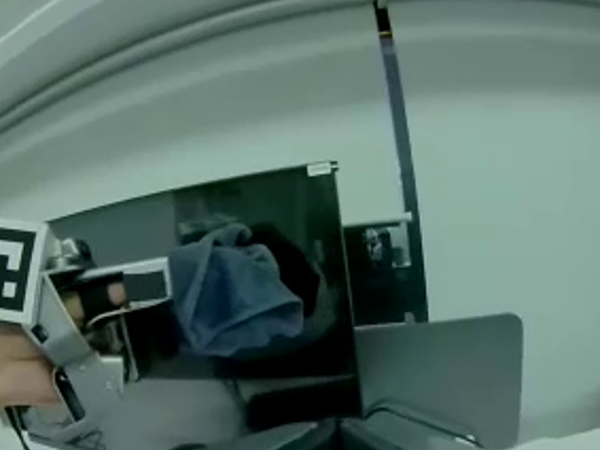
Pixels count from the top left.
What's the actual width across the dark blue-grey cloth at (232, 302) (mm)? around 81 millimetres
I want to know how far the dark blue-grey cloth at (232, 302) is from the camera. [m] around 0.227 metres
